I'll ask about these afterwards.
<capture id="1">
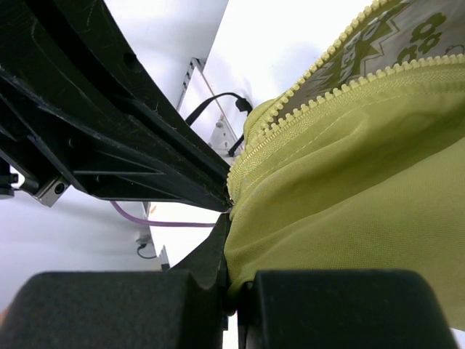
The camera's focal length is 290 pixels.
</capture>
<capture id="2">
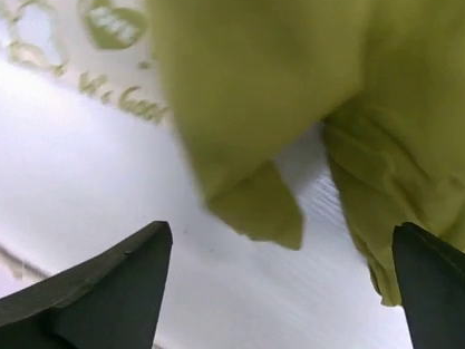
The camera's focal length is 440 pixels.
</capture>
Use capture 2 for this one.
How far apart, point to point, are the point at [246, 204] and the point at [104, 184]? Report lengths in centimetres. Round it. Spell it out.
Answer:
Eight centimetres
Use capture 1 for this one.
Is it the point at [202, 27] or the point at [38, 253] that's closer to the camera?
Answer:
The point at [202, 27]
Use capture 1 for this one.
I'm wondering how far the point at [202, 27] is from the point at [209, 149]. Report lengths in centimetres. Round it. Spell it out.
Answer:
Sixty-six centimetres
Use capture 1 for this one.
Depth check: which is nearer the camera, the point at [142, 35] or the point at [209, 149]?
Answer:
The point at [209, 149]
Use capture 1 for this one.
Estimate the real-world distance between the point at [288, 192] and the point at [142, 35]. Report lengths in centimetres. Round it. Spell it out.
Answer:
Sixty-nine centimetres
